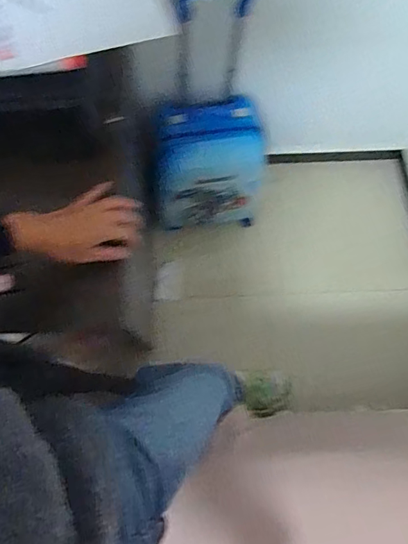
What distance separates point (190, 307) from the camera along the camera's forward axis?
1347 millimetres

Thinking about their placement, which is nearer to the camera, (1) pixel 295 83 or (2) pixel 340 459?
(2) pixel 340 459

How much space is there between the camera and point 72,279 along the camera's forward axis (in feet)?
1.987

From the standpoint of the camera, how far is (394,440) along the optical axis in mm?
817

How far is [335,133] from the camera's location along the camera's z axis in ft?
4.173

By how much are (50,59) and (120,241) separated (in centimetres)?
25.3

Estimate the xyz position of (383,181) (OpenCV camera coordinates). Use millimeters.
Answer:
(572, -294, 1439)

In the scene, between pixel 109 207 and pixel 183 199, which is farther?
pixel 183 199

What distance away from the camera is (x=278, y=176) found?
4.706ft

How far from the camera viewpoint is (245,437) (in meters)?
0.839

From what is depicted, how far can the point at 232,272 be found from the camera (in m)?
1.386

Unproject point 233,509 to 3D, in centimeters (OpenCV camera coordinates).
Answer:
(4.1, 34.5, 75.0)

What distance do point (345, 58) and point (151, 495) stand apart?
1007 millimetres

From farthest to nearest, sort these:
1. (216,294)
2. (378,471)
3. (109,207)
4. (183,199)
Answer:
1. (216,294)
2. (183,199)
3. (378,471)
4. (109,207)

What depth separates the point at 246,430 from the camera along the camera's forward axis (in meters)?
0.859

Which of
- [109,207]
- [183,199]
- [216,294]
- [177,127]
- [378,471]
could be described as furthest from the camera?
[216,294]

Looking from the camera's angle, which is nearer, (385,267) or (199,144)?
(199,144)

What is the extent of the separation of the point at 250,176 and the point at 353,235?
0.490m

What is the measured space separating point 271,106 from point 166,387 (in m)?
0.817

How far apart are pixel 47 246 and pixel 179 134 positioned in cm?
56.3

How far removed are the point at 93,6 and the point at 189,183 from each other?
557 millimetres

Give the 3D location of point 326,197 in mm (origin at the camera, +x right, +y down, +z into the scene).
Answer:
(387, -241, 1426)

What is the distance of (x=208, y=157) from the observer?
1015 mm
